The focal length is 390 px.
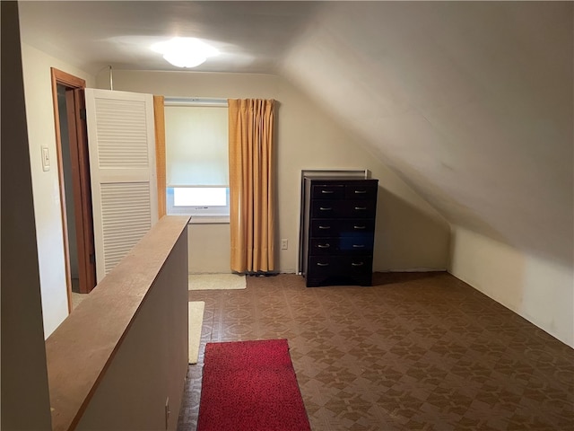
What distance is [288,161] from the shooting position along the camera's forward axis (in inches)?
161

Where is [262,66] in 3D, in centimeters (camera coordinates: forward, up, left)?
(353, 133, 22)

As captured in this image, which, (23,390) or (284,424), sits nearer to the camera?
(23,390)

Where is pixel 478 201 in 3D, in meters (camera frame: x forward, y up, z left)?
(2.82, 0.10, -1.38)

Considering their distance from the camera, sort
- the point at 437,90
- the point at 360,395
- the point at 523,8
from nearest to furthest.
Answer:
the point at 523,8 < the point at 437,90 < the point at 360,395

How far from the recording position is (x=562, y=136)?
1.43 metres

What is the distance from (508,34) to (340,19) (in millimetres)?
794

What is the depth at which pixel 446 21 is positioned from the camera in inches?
52.4

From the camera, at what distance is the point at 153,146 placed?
12.1 ft

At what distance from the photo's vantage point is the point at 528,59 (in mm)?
1220

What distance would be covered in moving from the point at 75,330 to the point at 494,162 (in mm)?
1992

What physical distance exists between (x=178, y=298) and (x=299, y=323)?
4.35ft

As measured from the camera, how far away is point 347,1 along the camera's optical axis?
155cm

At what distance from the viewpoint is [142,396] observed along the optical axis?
1211mm

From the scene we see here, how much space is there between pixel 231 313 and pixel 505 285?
2.40 metres

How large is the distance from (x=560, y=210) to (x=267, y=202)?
8.54 ft

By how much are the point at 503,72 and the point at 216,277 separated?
11.0ft

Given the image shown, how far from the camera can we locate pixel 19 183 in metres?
0.48

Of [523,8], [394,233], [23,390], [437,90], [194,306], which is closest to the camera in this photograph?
[23,390]

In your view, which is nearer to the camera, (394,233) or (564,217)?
(564,217)

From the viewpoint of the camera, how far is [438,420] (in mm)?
2033

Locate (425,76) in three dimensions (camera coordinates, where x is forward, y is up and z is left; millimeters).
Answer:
(1763, 622, -622)

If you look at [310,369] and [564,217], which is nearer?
[564,217]
